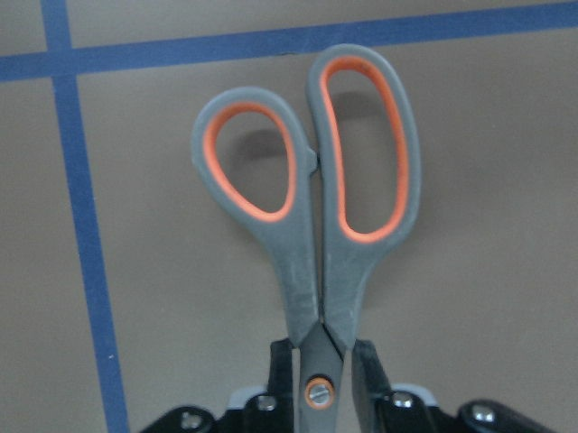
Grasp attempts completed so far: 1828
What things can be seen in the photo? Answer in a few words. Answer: Scissors, blue tape, and gripper fingers
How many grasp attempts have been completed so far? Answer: 1828 grasp attempts have been completed so far.
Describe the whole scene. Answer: A pair of closed scissors with grey and orange handles is on or just above a plain greyish surface. Strips of blue tape cross near the upper left. Dark gripper fingers reach in from the bottom, on either side of the scissors' pivot.
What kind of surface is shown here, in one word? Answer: Tabletop
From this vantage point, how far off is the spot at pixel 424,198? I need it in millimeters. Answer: 175mm
